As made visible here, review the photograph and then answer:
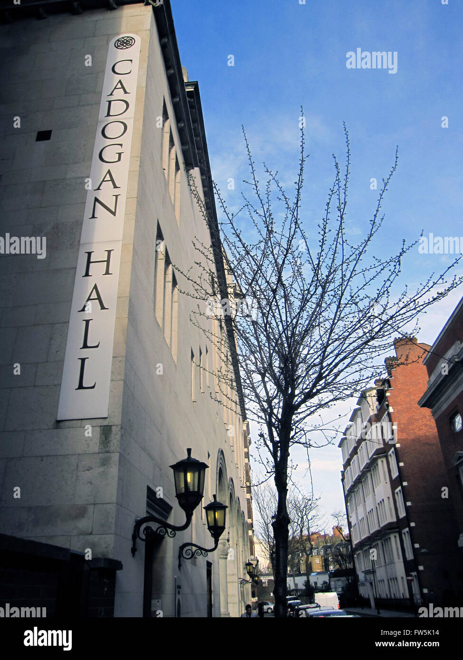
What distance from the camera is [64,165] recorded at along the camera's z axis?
31.8 feet

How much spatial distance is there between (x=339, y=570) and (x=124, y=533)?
7725 centimetres

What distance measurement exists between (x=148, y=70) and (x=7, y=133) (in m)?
3.44

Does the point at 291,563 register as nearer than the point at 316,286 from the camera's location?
No

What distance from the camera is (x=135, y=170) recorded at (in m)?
9.59

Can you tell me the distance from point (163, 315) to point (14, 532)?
615 centimetres

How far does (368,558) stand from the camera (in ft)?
196

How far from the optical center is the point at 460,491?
1072 inches

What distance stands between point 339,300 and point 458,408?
19.9 metres

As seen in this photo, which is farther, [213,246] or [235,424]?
[235,424]

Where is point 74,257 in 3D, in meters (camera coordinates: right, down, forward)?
(-2.69, -1.25, 8.59)

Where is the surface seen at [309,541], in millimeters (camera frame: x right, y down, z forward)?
(7652, 20677, 48969)

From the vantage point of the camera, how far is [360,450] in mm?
59812

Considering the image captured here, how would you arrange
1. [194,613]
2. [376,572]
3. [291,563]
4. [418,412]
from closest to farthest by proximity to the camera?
1. [194,613]
2. [418,412]
3. [376,572]
4. [291,563]

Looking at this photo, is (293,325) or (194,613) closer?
(293,325)

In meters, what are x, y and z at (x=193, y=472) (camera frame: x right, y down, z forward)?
(-0.62, 2.33, 8.15)

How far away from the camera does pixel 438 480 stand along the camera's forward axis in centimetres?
4256

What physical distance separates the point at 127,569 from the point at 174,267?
24.6 ft

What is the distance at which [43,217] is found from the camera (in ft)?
30.1

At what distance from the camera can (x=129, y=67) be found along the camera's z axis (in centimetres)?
1109

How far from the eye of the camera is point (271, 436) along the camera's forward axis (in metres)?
8.99

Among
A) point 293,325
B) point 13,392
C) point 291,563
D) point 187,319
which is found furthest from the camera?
point 291,563

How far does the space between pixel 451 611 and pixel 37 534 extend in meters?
11.3
